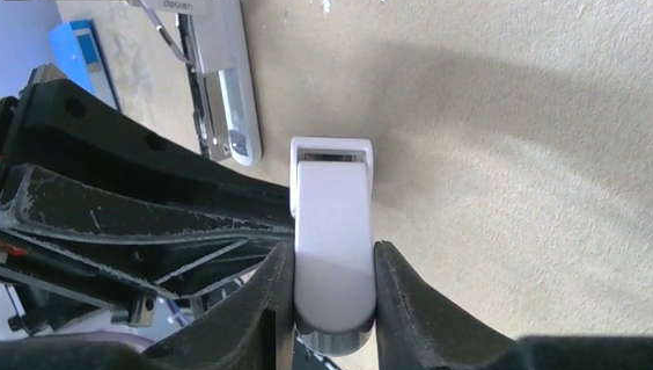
Give the range difference of point (339, 132) relative to point (170, 208). Answer in m. Reply in plain English. -> Point (339, 132) sits 0.046 m further back.
Give the range difference of point (241, 180) relative to point (647, 240). Answer in m. Reply in plain English. -> Point (241, 180) sits 0.071 m further back.
Give the range difference of point (309, 317) relative to point (234, 298). Answer in m. Reply in plain English. -> Point (309, 317) sits 0.027 m further back.
Report the point-to-point distance between point (339, 132) and point (170, 208). Answer in m. Reply in plain English. -> ~0.088 m
Depth of point (554, 104) from the viewer? Answer in m. Reply in plain English. -> Somewhere near 0.153 m.
Point (309, 317) is how far from point (554, 104)? Answer in m. Reply in plain English. -> approx 0.098 m
